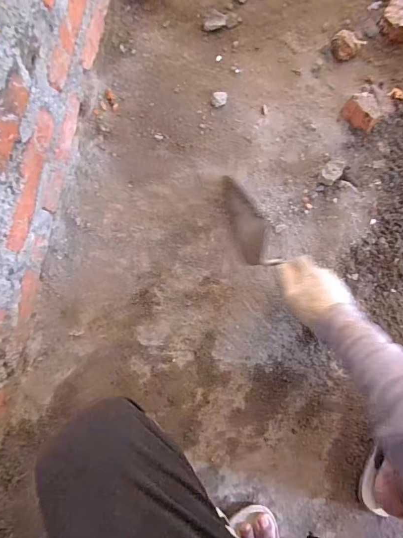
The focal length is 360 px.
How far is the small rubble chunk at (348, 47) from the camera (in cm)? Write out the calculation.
Edge pixels: (355, 33), (333, 58)
Physical size ≈ 6.3 cm
Apparent size = √((355 − 333)² + (58 − 33)²) = 33 px
Depth = focal length × physical size / apparent size = 360 × 6.3 / 33 = 68.7 cm
